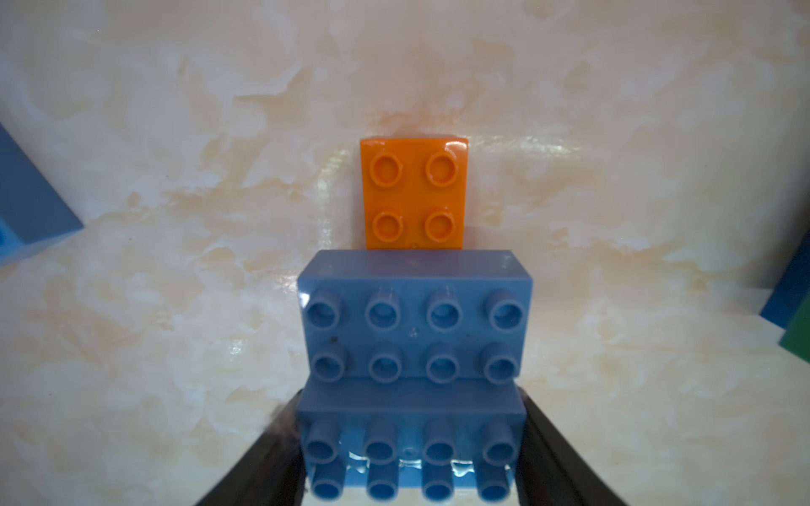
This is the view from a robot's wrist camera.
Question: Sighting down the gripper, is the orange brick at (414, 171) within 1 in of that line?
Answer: No.

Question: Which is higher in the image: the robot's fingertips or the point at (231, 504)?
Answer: In the image, the robot's fingertips appear higher than the point at (231, 504).

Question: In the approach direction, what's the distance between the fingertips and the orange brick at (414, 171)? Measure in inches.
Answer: 0.8 in.

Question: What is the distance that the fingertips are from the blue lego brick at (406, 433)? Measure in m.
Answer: 0.016 m in a straight line.

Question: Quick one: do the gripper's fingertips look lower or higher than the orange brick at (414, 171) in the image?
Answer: The gripper's fingertips are lower in the image.

